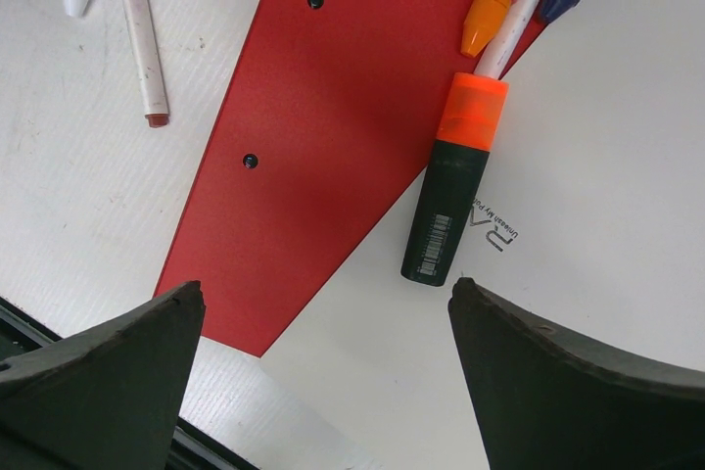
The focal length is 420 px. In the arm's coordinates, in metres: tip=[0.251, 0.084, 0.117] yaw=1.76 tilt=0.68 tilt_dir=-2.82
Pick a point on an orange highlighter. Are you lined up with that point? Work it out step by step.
Orange highlighter: pixel (477, 93)
Going straight down, the gripper lands at: (344, 237)
Offset right in the image ≈ 0.063 m
Offset up in the image ≈ 0.073 m
Image right, in the arm's axes = (cos(yaw), sin(yaw)) = (cos(1.76), sin(1.76)) = (-0.188, 0.982)
Image up, in the arm's axes = (-sin(yaw), cos(yaw)) = (-0.982, -0.188)
Move = offset right × image right + offset up × image up = 0.063 × (-0.188, 0.982) + 0.073 × (-0.982, -0.188) = (-0.084, 0.048) m
New position = tip + move = (0.251, 0.084) + (-0.084, 0.048) = (0.167, 0.132) m
Distance to move = √((-0.084)² + 0.048²) = 0.097 m
Lined up (within 0.02 m)? 0.097 ≥ 0.02, so no
